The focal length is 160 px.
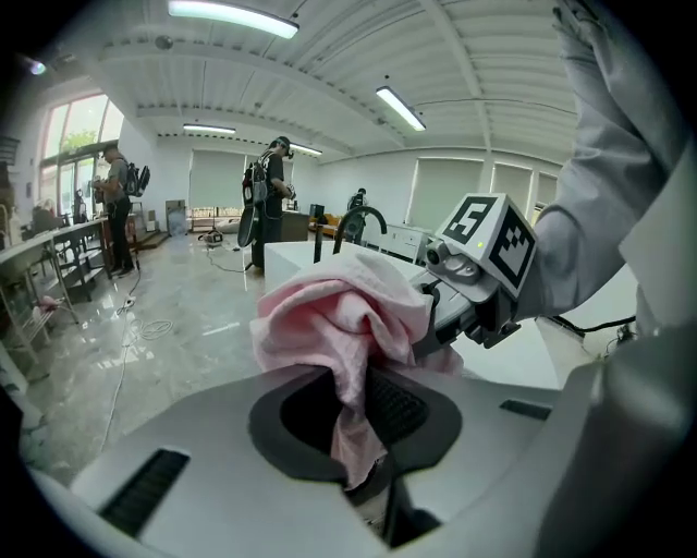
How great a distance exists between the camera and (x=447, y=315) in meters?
0.126

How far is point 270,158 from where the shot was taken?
1.359 m

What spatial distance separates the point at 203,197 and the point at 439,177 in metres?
6.378

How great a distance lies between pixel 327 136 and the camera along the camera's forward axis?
3588 mm

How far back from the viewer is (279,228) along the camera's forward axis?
1.689 meters

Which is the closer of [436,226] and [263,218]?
[263,218]

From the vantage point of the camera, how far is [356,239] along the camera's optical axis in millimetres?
3466

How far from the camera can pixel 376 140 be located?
135.61 inches

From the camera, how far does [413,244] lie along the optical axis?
11.133 ft

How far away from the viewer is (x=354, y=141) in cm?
370.5

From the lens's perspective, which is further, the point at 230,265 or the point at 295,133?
the point at 295,133

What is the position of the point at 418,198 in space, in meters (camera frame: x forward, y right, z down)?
(3.568, 1.690, -1.906)

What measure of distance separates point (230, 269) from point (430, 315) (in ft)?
7.753

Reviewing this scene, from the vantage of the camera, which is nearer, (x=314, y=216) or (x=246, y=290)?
(x=246, y=290)

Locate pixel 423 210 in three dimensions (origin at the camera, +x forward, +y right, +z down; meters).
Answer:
(3.571, 1.777, -1.600)

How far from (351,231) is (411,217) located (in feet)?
5.579

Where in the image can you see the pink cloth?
(345,328)

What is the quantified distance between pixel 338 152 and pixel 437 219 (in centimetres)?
341.4
